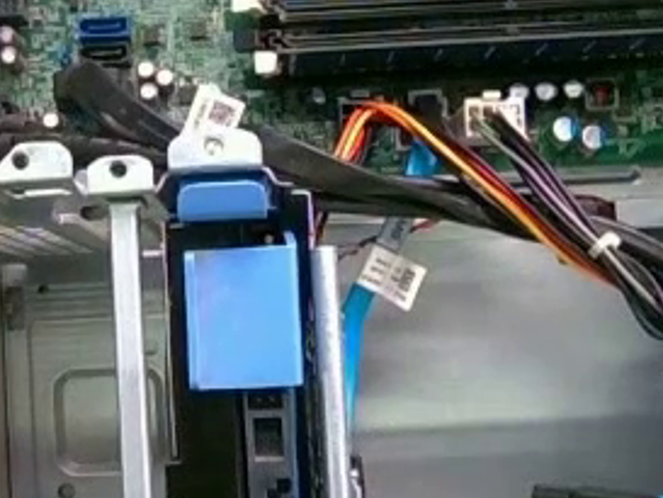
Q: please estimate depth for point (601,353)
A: Approx. 0.341 metres
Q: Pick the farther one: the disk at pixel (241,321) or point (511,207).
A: Point (511,207)
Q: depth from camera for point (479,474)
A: Approx. 0.334 metres
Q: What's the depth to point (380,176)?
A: Approx. 0.261 metres
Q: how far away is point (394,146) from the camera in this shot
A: Approx. 0.317 metres
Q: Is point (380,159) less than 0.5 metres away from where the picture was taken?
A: Yep
